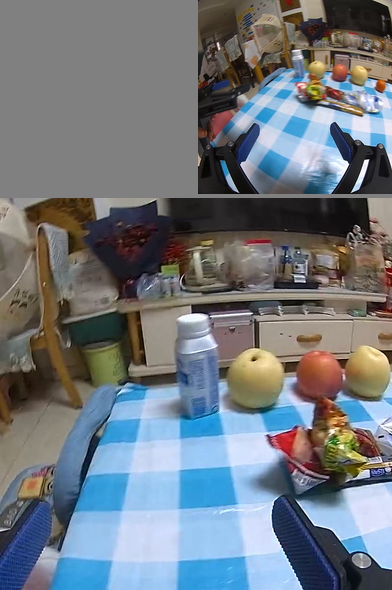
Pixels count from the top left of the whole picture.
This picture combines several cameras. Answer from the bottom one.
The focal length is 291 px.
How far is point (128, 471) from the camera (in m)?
0.324
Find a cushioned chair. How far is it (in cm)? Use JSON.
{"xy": [71, 461], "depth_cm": 34.6}
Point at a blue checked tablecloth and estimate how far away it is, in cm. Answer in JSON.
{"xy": [166, 490], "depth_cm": 29.2}
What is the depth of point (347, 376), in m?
0.388
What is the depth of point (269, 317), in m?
1.259
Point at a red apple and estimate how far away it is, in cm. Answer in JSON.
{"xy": [318, 374], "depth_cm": 36.5}
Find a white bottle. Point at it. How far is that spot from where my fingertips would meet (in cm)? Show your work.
Where the fingertips would meet: pixel (160, 496), depth ≈ 13.1 cm
White bottle: pixel (197, 369), depth ≈ 35.7 cm
Forward = object depth − fingertip depth = 35.7 − 13.1 = 22.6 cm
Right of the fingertips ≈ 4.5 cm
Down from the fingertips ≈ -9.8 cm
Distance = √(forward² + right² + down²) = √(22.6² + 4.5² + (-9.8)²) = 25.0 cm
